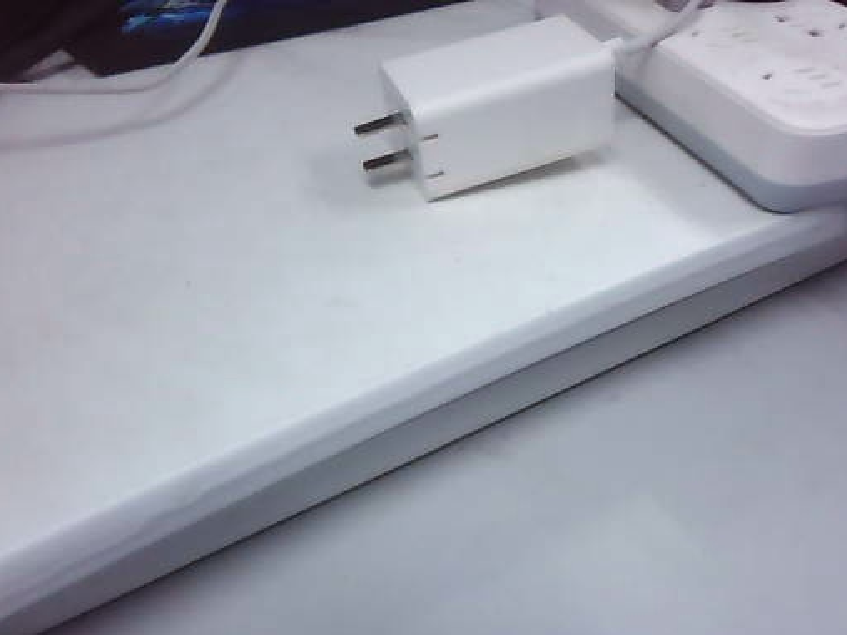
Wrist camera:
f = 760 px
If a plate must go to the left of both the socket and the charger in the image, which one must it go beside, the charger or the socket? The charger.
Which side edge of the image is the charger not nearer to than the socket, right or left? Right.
